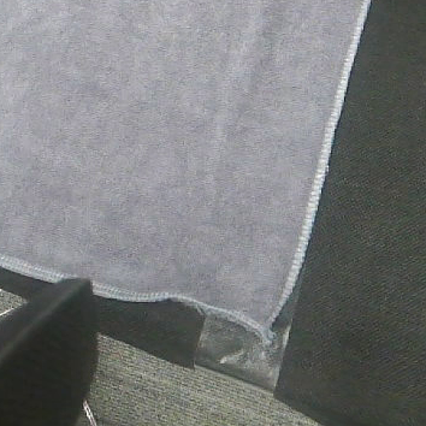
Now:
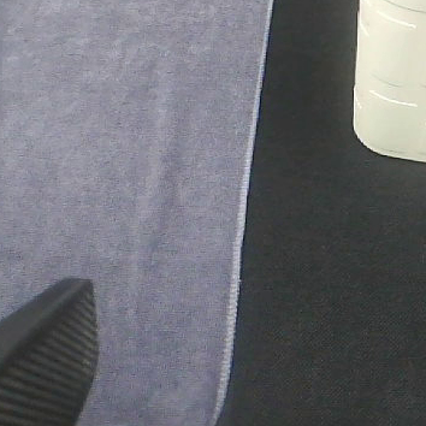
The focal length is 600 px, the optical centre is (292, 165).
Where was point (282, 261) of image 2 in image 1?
[377, 154]
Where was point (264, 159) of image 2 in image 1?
[377, 29]
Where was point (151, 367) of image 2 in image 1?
[223, 240]
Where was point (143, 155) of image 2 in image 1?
[243, 2]
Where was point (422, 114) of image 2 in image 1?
out of view
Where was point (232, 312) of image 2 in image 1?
[314, 199]
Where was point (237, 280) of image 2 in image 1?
[324, 166]
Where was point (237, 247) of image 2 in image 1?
[331, 128]
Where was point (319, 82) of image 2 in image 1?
out of view
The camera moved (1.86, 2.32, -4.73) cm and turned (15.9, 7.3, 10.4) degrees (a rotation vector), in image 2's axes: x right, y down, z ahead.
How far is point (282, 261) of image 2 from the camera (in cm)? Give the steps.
Same point in image 1: (377, 154)
Lens distortion: small
Corrected for the turn = (377, 154) rotated by (-15.9, -7.3, -10.4) degrees = (313, 314)
Disparity in y = 314 − 261 = 53 px
Pixels from centre = 314 − 165 = 149 px
Depth = (focal length × move down − pixels from centre × move ahead) / disparity = (600 × 2.32 − 149 × (-4.73)) / 53 = (1392 − (-704.77)) / 53 = 2096.77 / 53 = 39.6 cm
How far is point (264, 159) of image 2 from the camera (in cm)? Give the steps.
Same point in image 1: (377, 29)
Lens distortion: small
Corrected for the turn = (377, 29) rotated by (-15.9, -7.3, -10.4) degrees = (289, 192)
Disparity in y = 192 − 159 = 33 px
Pixels from centre = 192 − 165 = 27 px
Depth = (focal length × move down − pixels from centre × move ahead) / disparity = (600 × 2.32 − 27 × (-4.73)) / 33 = (1392 − (-127.71)) / 33 = 1519.71 / 33 = 46.1 cm
